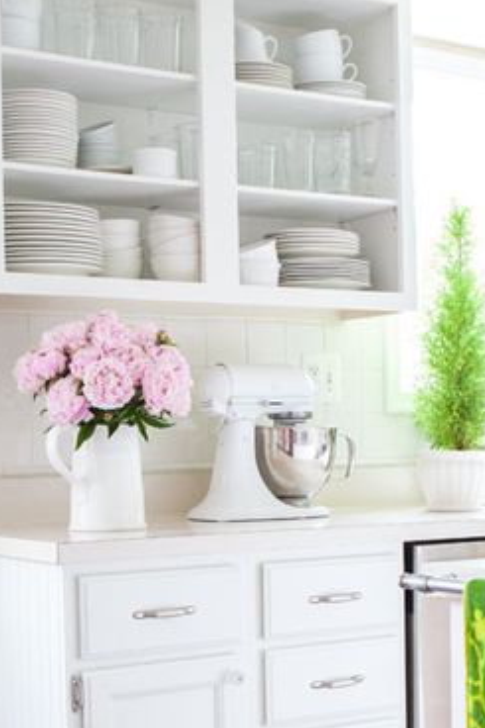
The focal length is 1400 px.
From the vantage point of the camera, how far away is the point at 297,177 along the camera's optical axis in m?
3.52

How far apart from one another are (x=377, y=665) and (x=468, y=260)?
1199mm

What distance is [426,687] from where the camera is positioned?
3077mm

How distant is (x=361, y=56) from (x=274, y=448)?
1107 mm

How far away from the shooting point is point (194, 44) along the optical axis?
3259 mm

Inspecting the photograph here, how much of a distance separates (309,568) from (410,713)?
0.44 metres

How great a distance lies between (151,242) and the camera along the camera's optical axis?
127 inches

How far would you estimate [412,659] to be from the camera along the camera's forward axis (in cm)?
310

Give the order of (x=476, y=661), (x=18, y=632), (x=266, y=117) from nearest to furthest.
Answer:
(x=476, y=661), (x=18, y=632), (x=266, y=117)

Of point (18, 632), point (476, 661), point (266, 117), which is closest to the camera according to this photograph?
point (476, 661)

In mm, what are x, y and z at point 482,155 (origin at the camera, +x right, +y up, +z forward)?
(733, 636, 4321)

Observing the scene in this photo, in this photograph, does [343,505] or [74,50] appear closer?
[74,50]

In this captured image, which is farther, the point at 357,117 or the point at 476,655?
the point at 357,117

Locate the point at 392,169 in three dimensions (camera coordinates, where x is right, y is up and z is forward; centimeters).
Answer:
(38, 49, 357)

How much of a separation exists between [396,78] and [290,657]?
1.51m

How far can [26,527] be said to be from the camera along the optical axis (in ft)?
10.4

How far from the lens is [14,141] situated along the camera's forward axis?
3.08 metres

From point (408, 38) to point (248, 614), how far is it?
159 cm

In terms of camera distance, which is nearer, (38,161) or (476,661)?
(476,661)

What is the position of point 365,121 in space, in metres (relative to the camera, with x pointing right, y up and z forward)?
(0.32, 0.62, 3.66)

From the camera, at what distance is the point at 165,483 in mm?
3500

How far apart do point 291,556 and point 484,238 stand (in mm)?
1714

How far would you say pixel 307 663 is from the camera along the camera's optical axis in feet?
9.62
